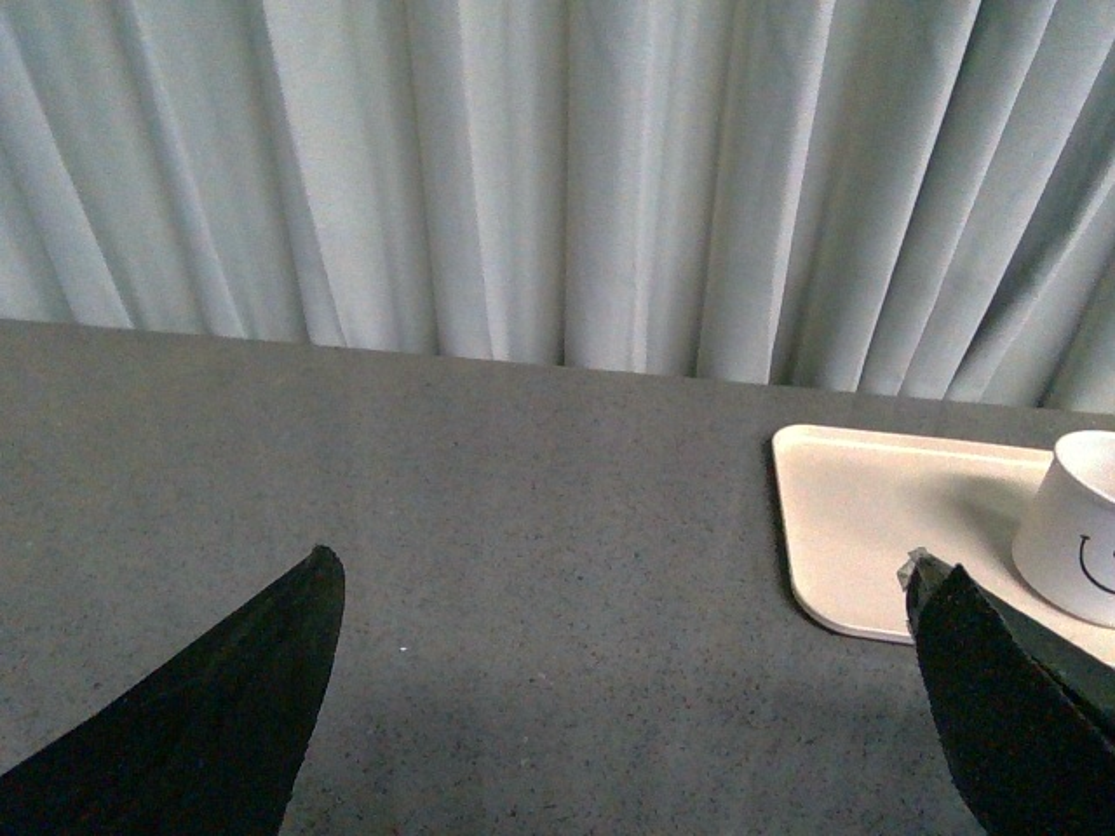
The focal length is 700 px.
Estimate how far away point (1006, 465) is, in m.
0.565
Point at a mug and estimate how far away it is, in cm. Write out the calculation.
Pixel: (1067, 532)
Opposite edges: (1063, 438), (1063, 608)
Apparent span = 608 - 438 = 170 px
Physical span ≈ 10.5 cm
Depth = focal length * physical span / apparent span = 700 * 10.5 / 170 = 43.2 cm
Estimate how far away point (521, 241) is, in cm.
66.0
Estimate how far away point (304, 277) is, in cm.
67.9
